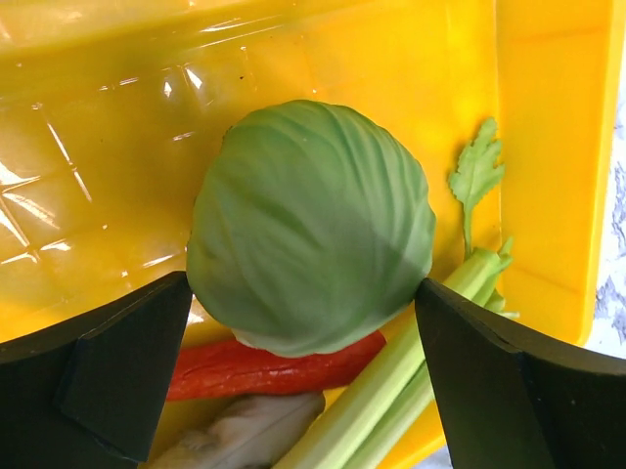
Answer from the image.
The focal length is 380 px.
the yellow tray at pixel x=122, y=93 separation from fingertips: 0.104 meters
